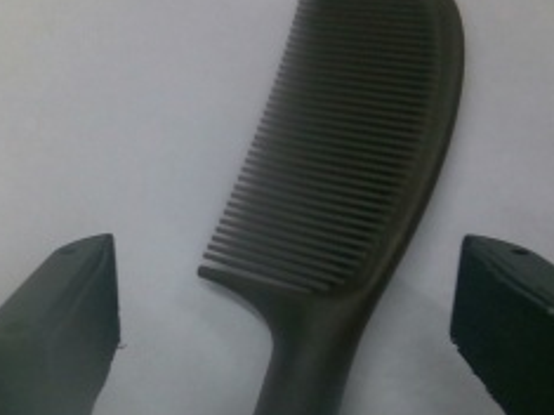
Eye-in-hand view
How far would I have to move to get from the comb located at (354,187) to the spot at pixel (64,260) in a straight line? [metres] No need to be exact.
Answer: 0.08 m
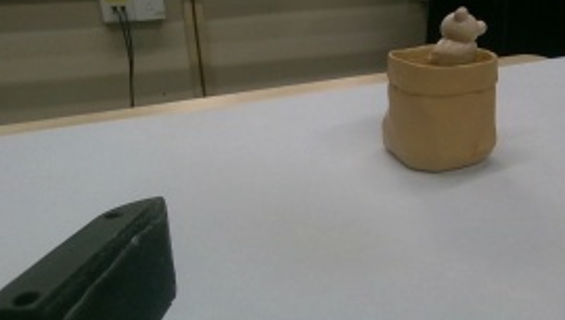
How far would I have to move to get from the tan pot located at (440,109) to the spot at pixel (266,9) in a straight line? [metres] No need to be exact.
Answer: 1.34 m
